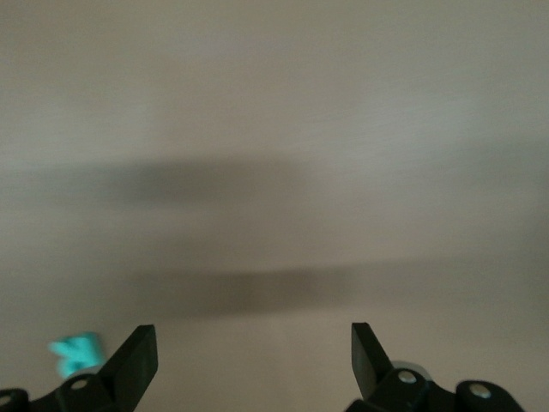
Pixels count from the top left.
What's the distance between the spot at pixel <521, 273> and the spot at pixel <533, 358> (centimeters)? 6.7 centimeters
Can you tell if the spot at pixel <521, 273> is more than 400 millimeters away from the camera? No
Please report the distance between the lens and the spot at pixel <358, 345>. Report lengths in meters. 0.134 meters
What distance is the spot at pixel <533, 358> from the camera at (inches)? 9.6 inches
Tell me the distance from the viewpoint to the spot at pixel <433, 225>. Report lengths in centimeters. 23.2 centimeters
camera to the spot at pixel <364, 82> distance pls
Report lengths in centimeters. 22.0 centimeters
